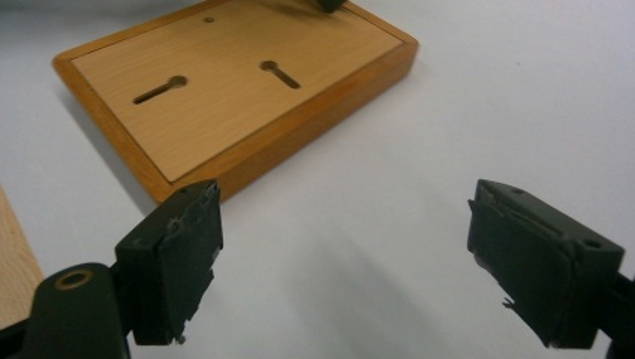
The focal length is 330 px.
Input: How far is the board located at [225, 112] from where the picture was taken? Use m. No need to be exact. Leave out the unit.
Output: 0.15
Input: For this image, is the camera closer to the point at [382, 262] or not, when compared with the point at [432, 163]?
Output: yep
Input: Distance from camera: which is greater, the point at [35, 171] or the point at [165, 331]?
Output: point at [35, 171]
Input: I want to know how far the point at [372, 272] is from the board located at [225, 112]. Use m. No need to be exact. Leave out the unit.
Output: 0.10
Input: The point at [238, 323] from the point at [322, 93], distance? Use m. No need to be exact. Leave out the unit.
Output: 0.11
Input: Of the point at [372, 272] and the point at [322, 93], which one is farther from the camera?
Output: point at [322, 93]
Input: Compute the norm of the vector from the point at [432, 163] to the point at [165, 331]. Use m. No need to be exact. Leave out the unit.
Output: 0.14
